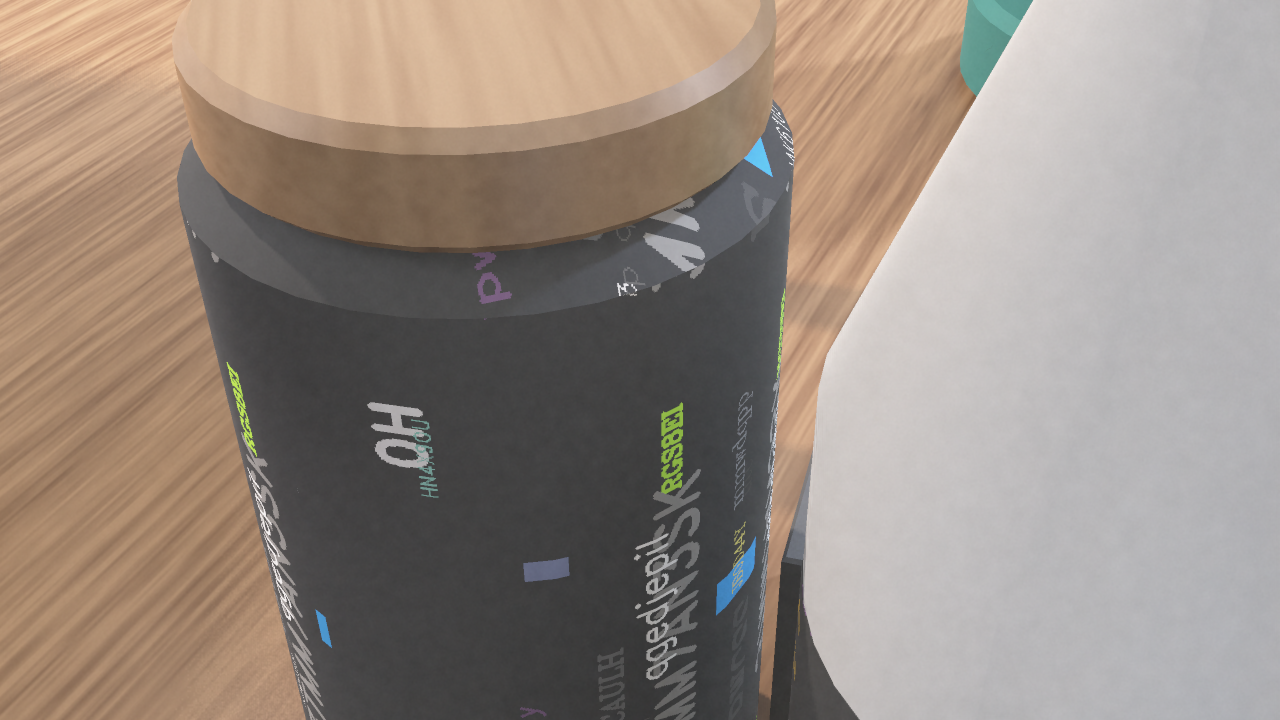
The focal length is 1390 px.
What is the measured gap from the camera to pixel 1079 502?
0.099m

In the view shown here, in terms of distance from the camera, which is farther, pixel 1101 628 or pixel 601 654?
pixel 601 654

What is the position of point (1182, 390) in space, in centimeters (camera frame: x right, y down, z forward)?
(3.7, 0.2, 9.4)

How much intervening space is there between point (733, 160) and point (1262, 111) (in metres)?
0.076

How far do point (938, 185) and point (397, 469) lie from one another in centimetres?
7.7

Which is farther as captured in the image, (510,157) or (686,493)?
(686,493)

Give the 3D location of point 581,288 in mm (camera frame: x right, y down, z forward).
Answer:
(-6, -8, 149)

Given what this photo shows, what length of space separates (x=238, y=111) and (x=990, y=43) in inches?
13.74

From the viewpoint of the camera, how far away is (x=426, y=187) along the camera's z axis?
0.141 meters

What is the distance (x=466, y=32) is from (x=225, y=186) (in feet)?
0.105

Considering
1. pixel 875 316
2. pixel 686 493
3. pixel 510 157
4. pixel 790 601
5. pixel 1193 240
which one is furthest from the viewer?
pixel 790 601

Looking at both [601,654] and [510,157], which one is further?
[601,654]

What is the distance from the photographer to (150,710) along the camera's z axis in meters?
0.270

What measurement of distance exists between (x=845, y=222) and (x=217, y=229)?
274mm

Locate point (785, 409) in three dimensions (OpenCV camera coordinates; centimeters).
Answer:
(3.6, 1.2, 34.1)

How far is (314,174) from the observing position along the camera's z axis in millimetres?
144

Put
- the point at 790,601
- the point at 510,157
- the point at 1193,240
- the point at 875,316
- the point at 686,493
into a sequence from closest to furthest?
1. the point at 1193,240
2. the point at 875,316
3. the point at 510,157
4. the point at 686,493
5. the point at 790,601

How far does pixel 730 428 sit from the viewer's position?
176mm

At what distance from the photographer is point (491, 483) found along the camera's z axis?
162 millimetres

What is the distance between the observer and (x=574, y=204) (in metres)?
0.145

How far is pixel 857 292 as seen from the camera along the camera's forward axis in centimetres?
38.0

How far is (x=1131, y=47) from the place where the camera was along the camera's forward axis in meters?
0.092
